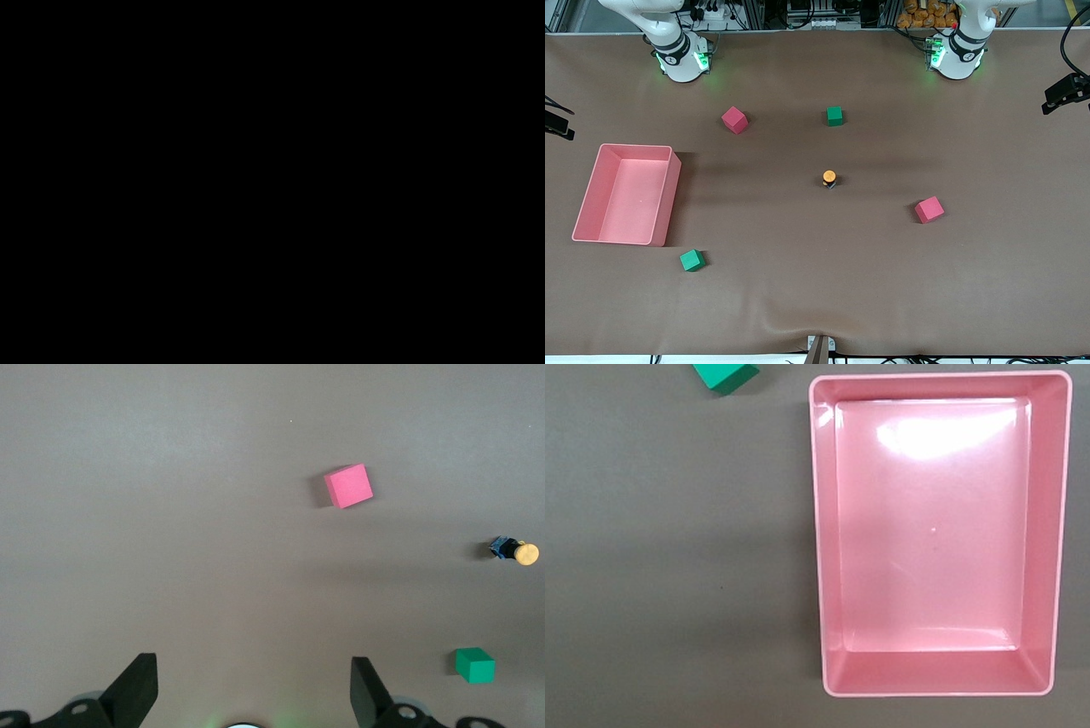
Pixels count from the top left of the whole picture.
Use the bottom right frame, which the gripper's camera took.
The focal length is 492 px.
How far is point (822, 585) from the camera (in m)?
0.504
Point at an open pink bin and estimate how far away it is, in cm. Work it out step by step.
Location: (1056, 536)
Endpoints: (940, 375), (943, 696)
Span in the image = √((943 − 940)² + (696 − 375)²) = 321 px
Real span ≈ 32.3 cm
Depth = focal length × real span / span in the image = 492 × 32.3 / 321 = 49.5 cm
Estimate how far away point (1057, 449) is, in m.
0.472
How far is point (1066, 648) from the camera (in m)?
0.606
